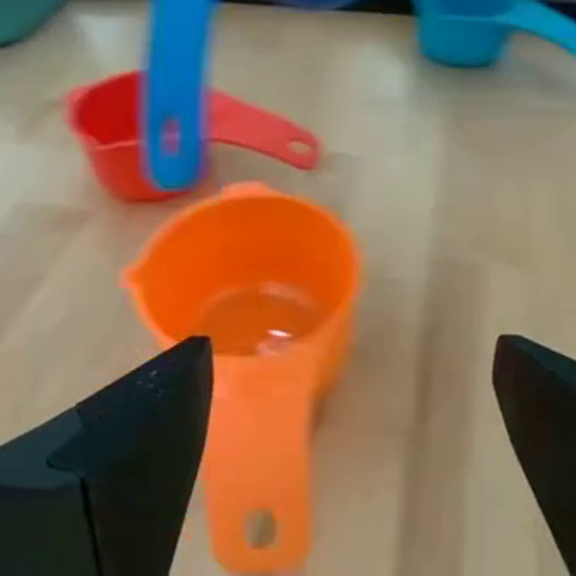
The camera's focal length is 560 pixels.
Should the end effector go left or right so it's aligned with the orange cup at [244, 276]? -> Left
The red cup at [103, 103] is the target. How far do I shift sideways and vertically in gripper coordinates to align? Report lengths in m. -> Left: 0.126 metres and up: 0.038 metres
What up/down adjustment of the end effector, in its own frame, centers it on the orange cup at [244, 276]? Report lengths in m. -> Down: 0.030 metres
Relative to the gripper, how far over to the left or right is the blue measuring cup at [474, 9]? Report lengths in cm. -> Right: 11.2 centimetres
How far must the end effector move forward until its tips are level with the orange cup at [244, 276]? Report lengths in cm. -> 13.4 centimetres
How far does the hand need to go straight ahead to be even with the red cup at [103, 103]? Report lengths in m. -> 0.233 metres
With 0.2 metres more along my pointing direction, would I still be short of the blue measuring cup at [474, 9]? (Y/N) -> Y
